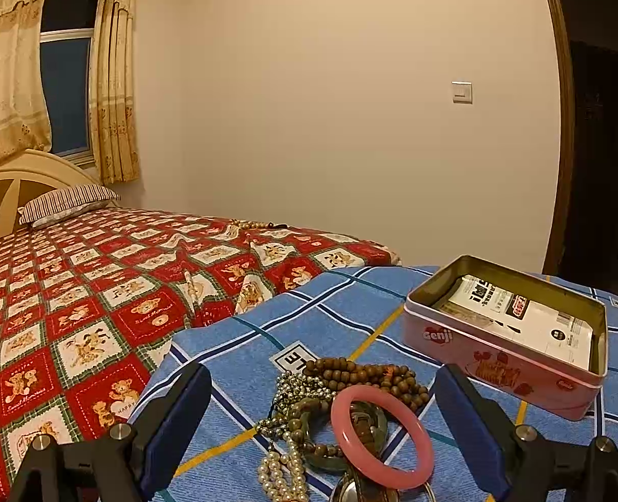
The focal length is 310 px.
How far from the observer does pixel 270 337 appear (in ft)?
0.888

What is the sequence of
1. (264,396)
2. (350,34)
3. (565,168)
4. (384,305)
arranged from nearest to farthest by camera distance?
(264,396) → (384,305) → (565,168) → (350,34)

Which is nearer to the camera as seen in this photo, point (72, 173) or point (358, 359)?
point (358, 359)

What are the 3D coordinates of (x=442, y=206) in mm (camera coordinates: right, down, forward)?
(585, -205, 1290)

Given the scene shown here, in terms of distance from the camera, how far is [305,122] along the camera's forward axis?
5.070ft

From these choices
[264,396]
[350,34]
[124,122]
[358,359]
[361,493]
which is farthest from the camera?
[124,122]

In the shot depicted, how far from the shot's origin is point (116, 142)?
1685mm

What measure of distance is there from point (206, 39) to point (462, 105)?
1732 millimetres

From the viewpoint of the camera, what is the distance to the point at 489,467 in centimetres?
5.4

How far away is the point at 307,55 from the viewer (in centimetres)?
140.9

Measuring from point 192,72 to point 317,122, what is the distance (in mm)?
1162

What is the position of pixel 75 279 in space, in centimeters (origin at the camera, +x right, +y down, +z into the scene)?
(-45.1, 4.3, 47.9)

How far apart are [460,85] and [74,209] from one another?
1.932m

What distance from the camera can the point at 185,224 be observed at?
847 millimetres

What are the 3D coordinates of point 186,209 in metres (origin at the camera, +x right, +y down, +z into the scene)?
(-0.962, -0.336, 2.313)

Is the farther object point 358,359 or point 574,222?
point 574,222

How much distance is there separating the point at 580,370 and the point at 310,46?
1.700m

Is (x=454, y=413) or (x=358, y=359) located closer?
(x=454, y=413)

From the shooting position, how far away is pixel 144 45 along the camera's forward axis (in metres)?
1.691

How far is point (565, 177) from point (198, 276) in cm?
133.0

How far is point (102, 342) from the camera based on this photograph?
0.922ft

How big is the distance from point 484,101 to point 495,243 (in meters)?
0.618

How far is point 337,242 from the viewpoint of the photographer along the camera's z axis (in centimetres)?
60.0
